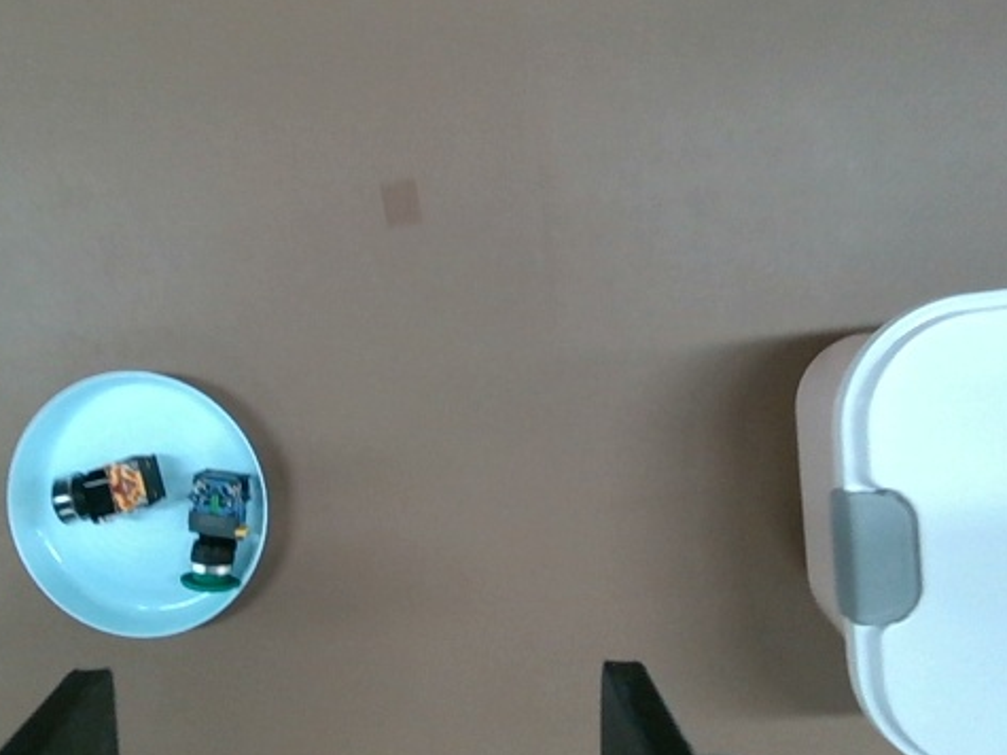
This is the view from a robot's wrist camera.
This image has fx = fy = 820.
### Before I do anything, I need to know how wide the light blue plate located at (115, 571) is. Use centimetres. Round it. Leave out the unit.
18

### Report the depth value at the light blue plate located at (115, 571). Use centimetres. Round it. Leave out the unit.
58

